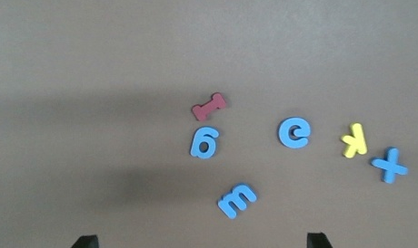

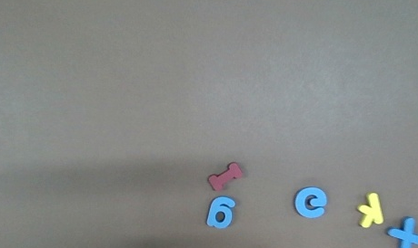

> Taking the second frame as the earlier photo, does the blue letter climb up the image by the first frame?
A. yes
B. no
A. yes
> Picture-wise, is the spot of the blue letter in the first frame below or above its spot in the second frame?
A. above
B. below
A. above
